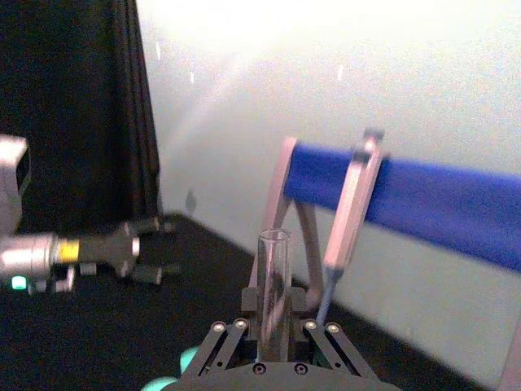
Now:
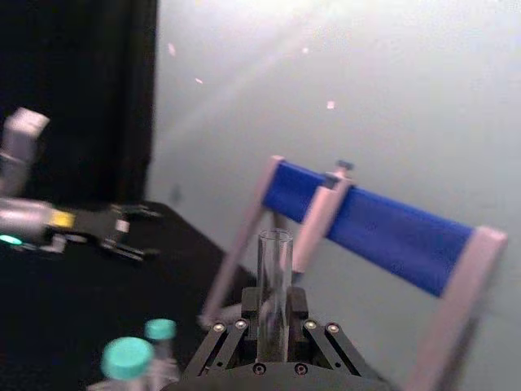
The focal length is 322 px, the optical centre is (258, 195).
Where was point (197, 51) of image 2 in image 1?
[185, 47]
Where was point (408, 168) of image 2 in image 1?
[443, 125]
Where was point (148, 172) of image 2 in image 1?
[159, 182]
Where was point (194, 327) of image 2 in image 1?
hidden
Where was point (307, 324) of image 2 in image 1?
on the gripper
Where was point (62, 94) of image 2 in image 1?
[57, 118]
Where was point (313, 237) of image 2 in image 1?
[347, 222]
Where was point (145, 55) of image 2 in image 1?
[133, 63]
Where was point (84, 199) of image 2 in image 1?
[100, 221]
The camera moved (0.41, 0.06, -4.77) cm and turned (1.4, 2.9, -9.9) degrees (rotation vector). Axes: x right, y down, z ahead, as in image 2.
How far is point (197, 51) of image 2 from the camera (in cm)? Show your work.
Match in image 1: (185, 47)
Lens distortion: small
With the camera's turn undone = (185, 47) rotated by (-1.4, -2.9, 9.9) degrees = (195, 43)
Parallax in y = 43 - 51 = -8 px, too small to triangulate
Depth ≈ 81.1 cm
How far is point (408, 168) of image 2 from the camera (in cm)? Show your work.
Match in image 1: (443, 125)
Lens distortion: small
With the camera's turn undone = (443, 125) rotated by (-1.4, -2.9, 9.9) degrees = (430, 165)
Parallax in x = 430 - 408 = 22 px
Pixels from centre = 430 - 258 = 172 px
Depth = (focal length · move right - pixels from centre · move ahead) / parallax = (322 · 0.41 - 172 · (-4.77)) / 22 = (132.02 - (-820.44)) / 22 = 952.46 / 22 = 43.3 cm
